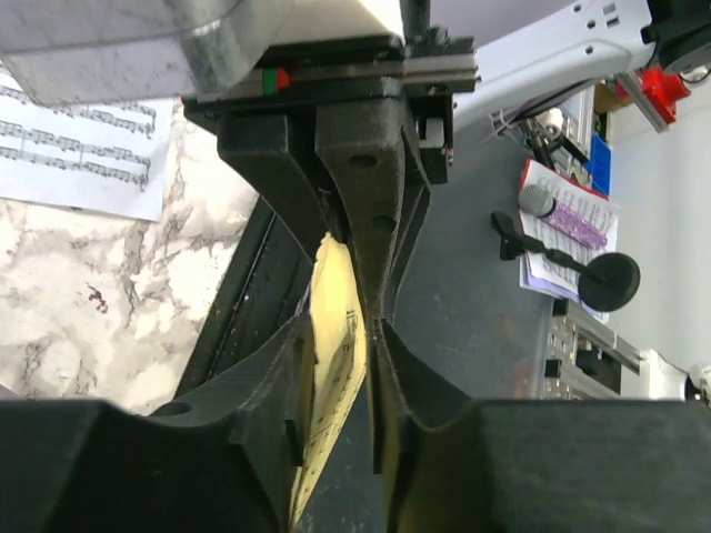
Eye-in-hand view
Is the spot at (238, 421) further away from the camera than the spot at (320, 171)? Write 1 for yes and 0 for no.
Answer:
0
For this image, is the spot at (438, 84) less than 77 mm away from the camera? Write 1 for yes and 0 for no.
Answer:
0
What's the camera depth reading for the spot at (159, 84)? (in millimeters) Number only.
Answer:
69
